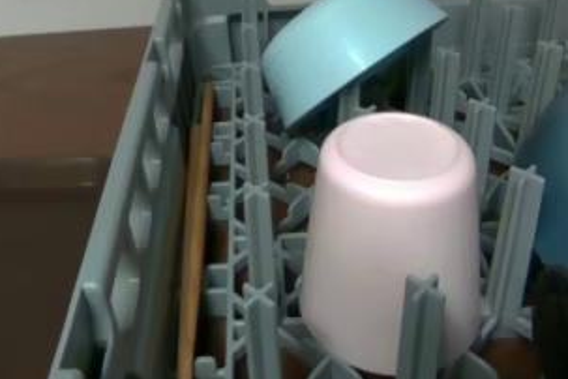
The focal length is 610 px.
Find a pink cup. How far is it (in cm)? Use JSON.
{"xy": [396, 226], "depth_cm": 21.2}
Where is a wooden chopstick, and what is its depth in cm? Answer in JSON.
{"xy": [203, 126], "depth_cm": 41.1}
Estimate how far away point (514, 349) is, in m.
0.263
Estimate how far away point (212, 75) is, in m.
0.489
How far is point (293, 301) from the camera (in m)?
0.287
